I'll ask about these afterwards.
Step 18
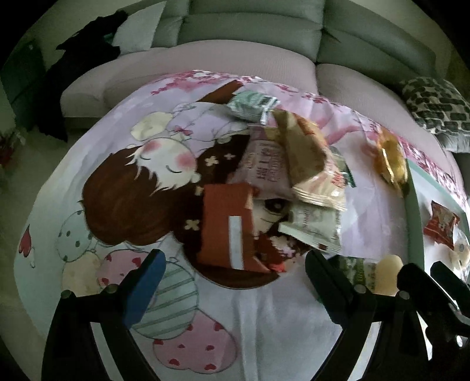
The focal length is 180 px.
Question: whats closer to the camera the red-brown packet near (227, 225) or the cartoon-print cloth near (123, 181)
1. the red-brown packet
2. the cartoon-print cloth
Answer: 1

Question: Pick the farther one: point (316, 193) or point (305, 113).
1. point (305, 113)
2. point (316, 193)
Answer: 1

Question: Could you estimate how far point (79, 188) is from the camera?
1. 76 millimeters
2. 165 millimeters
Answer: 2

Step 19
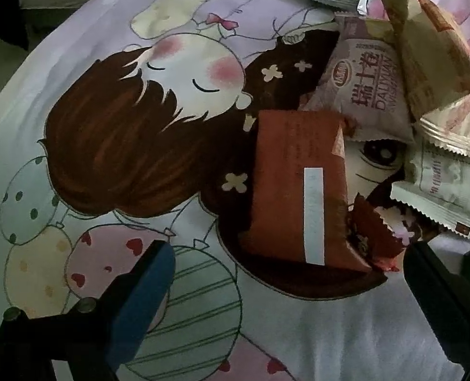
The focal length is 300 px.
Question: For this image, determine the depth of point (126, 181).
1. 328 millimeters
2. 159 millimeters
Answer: 2

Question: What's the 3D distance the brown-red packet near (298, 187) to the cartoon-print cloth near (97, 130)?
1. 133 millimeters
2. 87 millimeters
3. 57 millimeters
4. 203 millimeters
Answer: 1

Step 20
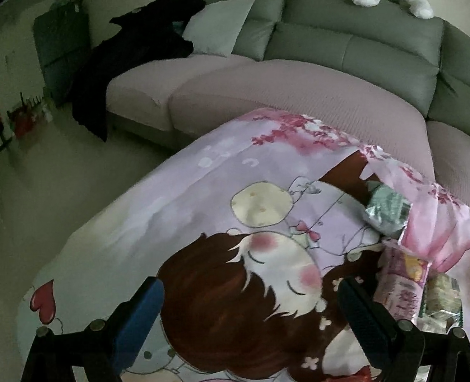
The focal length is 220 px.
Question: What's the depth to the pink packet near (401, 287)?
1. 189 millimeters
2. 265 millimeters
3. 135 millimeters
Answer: 3

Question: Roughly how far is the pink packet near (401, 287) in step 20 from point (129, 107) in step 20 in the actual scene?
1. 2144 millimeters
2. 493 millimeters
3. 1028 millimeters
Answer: 3

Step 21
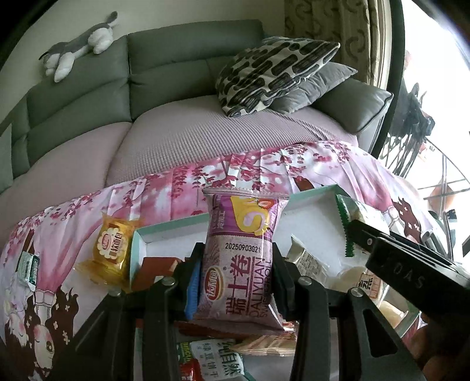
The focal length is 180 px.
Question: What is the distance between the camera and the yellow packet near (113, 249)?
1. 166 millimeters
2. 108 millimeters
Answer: 1

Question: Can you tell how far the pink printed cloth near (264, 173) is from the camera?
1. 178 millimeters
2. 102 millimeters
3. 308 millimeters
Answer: 3

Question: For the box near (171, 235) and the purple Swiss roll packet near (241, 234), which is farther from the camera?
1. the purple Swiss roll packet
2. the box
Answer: 2

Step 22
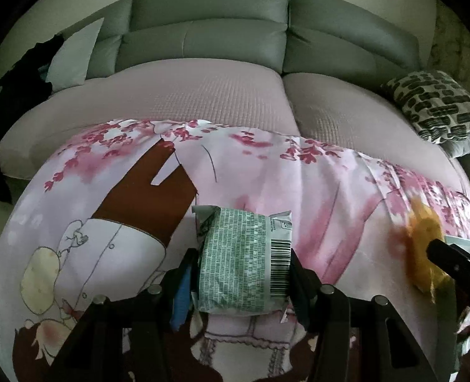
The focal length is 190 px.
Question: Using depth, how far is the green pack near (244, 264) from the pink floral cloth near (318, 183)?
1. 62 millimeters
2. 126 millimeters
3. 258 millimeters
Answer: 2

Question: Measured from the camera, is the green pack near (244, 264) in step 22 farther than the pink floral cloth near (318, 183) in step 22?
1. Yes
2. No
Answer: 2

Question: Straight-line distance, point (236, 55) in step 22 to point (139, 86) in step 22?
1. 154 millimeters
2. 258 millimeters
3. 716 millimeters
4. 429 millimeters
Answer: 4

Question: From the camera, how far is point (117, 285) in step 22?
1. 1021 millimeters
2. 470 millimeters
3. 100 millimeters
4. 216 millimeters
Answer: 3

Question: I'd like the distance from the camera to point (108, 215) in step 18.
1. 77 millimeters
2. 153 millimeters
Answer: 2

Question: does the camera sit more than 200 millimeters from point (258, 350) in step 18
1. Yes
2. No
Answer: 2

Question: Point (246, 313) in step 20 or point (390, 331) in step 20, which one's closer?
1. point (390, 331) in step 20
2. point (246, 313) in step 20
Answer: 1

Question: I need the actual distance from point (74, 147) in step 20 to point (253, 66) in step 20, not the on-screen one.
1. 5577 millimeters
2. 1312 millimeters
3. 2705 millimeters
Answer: 2

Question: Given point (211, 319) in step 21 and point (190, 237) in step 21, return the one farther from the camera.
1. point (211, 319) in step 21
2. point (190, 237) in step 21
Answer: 2

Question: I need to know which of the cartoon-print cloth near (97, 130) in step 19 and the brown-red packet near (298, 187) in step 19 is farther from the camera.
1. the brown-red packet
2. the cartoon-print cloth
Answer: 2

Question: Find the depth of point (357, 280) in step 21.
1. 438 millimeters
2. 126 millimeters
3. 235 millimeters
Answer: 2

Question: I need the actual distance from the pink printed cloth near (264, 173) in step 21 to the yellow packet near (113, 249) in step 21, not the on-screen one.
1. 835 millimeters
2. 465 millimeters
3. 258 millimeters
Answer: 3

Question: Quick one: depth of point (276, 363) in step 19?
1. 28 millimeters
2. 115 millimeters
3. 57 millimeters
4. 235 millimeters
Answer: 2

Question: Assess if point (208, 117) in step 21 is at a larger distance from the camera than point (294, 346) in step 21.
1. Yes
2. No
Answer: 1

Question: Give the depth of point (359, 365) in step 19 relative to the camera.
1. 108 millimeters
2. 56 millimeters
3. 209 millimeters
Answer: 1

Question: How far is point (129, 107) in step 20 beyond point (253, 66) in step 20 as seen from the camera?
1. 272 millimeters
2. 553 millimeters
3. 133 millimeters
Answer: 3

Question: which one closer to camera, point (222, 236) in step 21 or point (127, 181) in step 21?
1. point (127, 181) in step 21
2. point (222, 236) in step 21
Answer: 2

